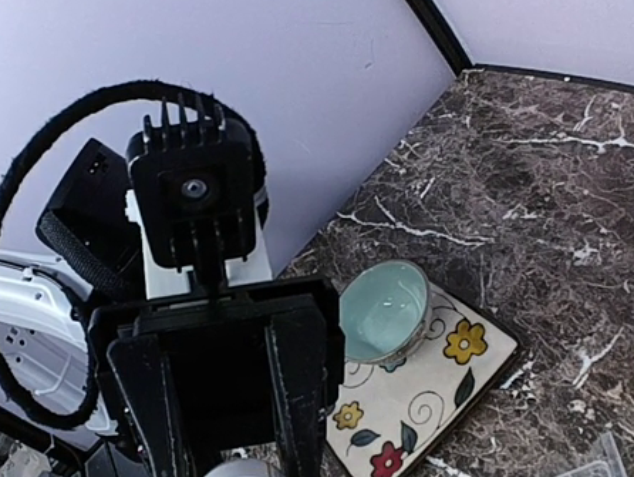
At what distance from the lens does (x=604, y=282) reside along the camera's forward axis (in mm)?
421

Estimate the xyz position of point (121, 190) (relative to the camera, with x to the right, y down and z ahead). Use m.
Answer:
(-0.097, -0.025, 0.229)

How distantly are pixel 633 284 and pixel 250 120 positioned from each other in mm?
561

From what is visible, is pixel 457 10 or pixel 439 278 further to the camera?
pixel 457 10

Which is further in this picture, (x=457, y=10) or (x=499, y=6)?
(x=457, y=10)

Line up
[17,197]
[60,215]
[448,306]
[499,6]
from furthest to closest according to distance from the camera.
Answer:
[499,6] → [17,197] → [448,306] → [60,215]

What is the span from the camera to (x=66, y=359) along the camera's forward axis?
1.503ft

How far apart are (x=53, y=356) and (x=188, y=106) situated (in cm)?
42.1

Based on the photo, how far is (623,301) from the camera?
396 millimetres

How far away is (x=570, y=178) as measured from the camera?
1.714 feet

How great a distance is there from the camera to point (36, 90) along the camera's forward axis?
56.7 cm

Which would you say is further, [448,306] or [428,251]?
[428,251]

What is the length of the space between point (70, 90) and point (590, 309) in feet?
2.23

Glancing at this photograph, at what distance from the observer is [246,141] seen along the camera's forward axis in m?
0.14

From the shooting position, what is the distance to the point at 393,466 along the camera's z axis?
0.43 metres

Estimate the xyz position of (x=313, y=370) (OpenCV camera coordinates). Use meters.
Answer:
(-0.001, 0.044, 0.159)

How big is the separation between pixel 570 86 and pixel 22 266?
0.69 metres

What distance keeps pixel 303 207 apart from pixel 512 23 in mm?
453

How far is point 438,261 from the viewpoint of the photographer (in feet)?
1.90

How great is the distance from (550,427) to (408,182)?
16.53 inches

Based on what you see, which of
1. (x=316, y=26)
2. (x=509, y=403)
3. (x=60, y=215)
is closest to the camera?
(x=60, y=215)

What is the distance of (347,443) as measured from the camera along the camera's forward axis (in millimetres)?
473

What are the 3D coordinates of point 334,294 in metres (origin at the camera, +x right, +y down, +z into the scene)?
(0.007, 0.022, 0.197)
